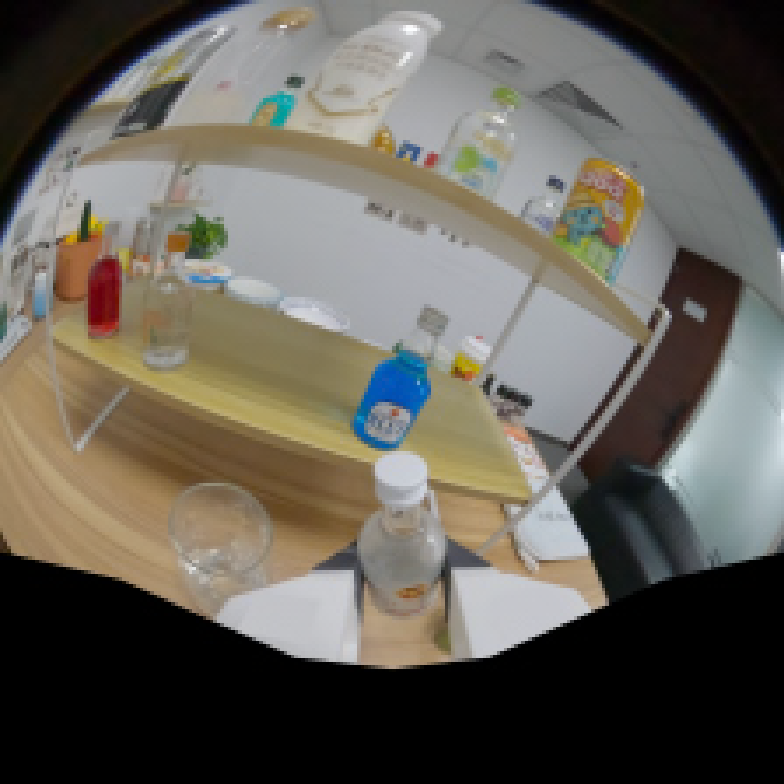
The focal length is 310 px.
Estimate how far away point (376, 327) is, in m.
2.054
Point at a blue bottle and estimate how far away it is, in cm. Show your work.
Pixel: (397, 386)
Opposite edges: (371, 445), (437, 314)
Span in pixels = √((437 − 371)² + (445 − 314)²) = 147 px
True span ≈ 9.7 cm
Distance = focal length × true span / span in pixels = 310 × 9.7 / 147 = 20.5 cm
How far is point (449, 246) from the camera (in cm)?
177.6
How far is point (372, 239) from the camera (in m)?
1.739
